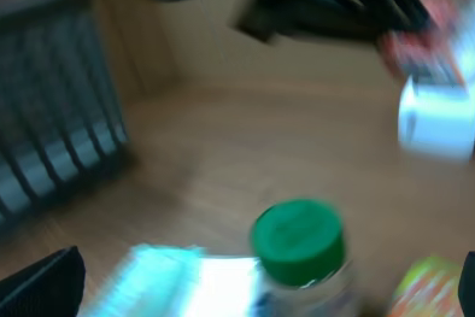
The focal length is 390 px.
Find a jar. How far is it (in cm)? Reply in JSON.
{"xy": [298, 245], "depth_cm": 25.4}
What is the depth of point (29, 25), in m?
0.49
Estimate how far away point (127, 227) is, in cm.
48.7
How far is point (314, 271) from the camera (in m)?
0.25
